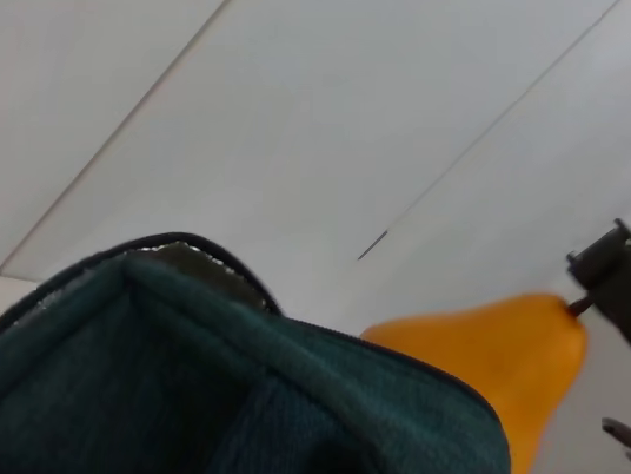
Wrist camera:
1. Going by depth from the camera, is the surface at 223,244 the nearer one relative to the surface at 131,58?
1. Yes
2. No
2.
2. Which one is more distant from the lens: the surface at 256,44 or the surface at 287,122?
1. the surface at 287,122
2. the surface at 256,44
1.
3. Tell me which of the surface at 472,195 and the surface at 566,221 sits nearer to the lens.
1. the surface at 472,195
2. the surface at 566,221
1.
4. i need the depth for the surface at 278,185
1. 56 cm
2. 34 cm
1.
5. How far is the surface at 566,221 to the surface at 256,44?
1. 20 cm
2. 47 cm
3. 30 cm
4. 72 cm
4.
